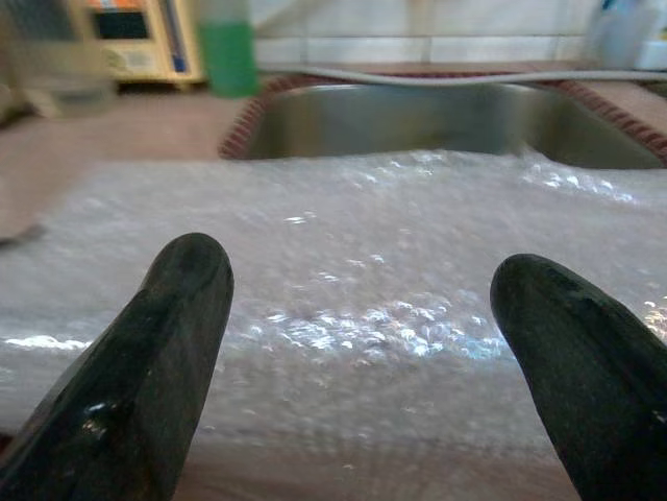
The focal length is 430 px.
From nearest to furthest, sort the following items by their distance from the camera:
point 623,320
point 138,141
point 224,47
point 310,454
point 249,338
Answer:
point 623,320, point 249,338, point 310,454, point 138,141, point 224,47

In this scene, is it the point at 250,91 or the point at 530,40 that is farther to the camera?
the point at 530,40

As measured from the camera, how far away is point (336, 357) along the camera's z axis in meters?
0.182

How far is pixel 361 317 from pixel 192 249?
0.356 ft

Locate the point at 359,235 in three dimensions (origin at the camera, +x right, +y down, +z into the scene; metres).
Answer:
(0.013, -0.008, 0.231)

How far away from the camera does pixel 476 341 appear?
179 millimetres

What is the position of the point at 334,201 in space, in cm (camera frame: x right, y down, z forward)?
(-0.1, -2.9, 26.1)

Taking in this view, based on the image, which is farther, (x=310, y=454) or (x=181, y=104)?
(x=181, y=104)

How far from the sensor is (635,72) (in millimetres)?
549

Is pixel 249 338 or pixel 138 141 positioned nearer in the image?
pixel 249 338

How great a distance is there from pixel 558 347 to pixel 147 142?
0.419m

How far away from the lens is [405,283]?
0.654ft

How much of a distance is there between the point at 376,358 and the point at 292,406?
1.81 inches

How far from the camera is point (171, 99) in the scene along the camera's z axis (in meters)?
0.517

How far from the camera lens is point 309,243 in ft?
0.745

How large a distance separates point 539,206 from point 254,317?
17.5cm

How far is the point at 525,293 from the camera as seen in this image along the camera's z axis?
0.296 ft

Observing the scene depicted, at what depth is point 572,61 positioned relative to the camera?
0.620m

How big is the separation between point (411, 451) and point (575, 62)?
630 mm

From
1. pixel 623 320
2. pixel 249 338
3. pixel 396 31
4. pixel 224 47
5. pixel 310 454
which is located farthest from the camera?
pixel 396 31

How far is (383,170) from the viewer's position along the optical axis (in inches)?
11.40

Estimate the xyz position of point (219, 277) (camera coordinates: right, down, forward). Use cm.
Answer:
(-2.5, 0.6, 9.1)

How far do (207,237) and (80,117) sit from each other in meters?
0.476
